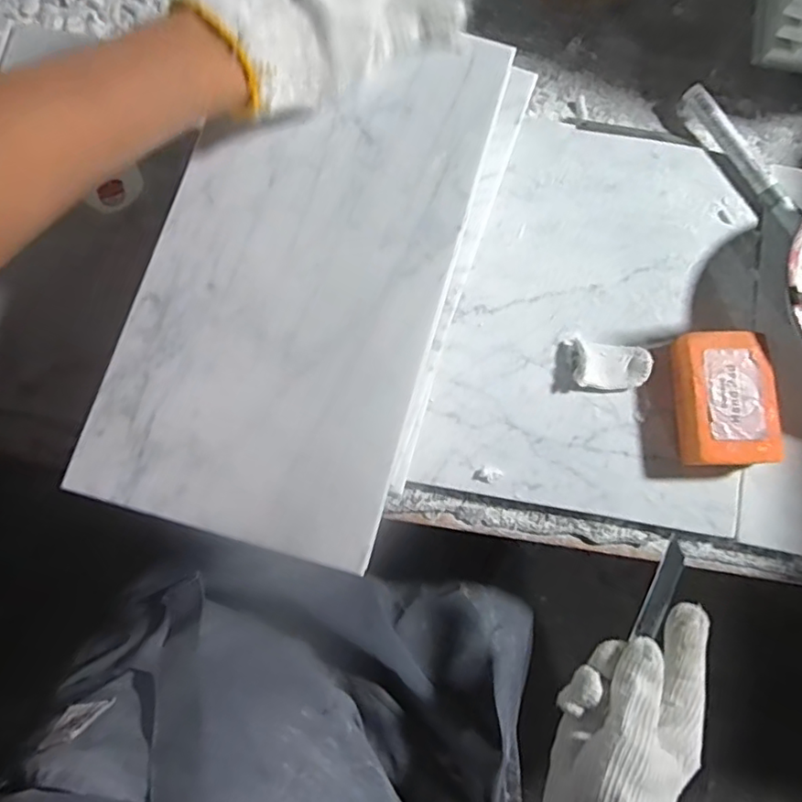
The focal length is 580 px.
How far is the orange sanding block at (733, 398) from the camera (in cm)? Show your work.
Edge pixels: (726, 331), (726, 467)
Physical size ≈ 9.7 cm
Apparent size = 467 - 331 = 136 px
Depth = focal length * physical size / apparent size = 580 * 9.7 / 136 = 41.4 cm
